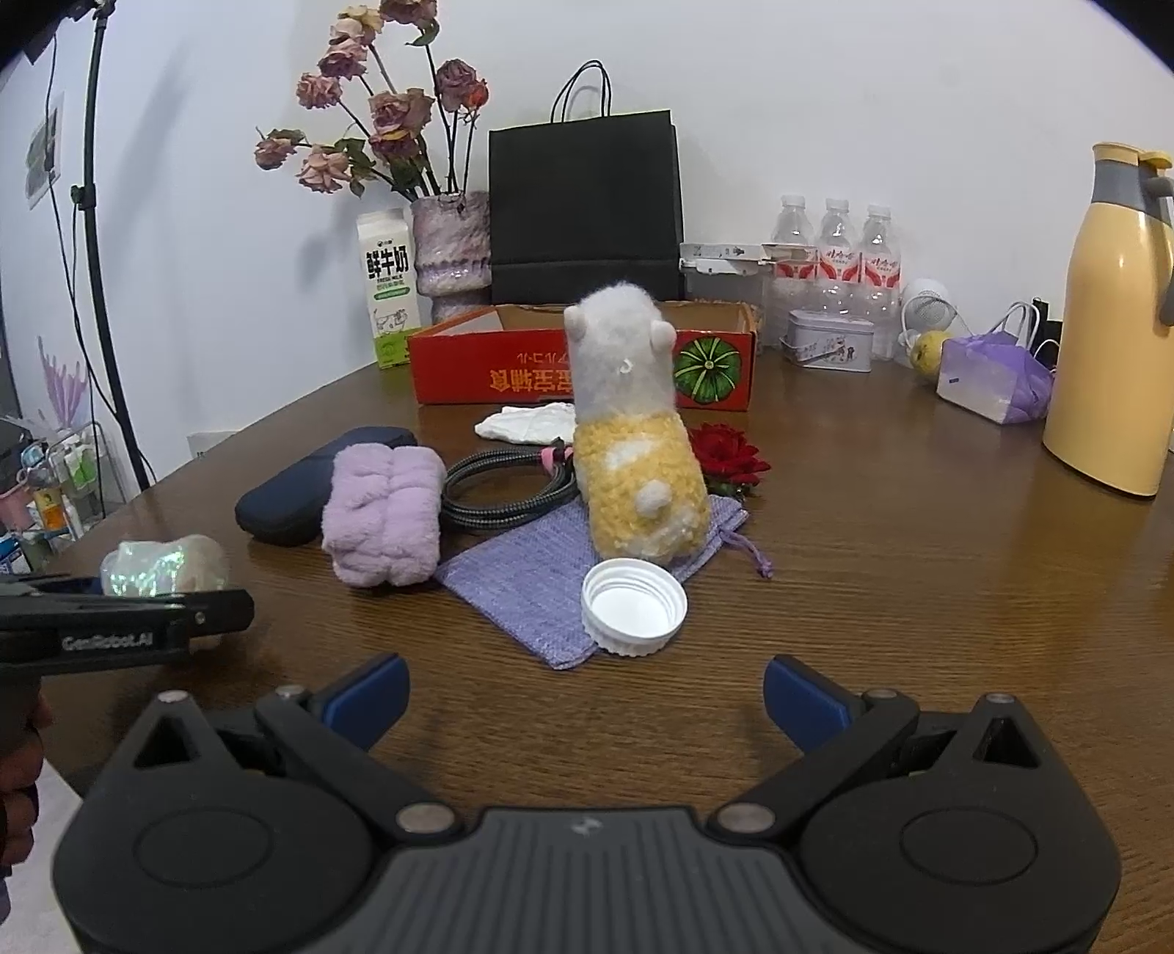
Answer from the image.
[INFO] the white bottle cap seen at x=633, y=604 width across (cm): 4.1
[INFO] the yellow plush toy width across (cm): 5.2
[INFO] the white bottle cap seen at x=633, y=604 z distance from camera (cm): 20.5
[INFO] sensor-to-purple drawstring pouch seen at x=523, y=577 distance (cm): 24.8
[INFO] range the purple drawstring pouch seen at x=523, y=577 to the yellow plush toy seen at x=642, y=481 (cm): 7.2
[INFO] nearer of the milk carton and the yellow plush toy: yellow plush toy
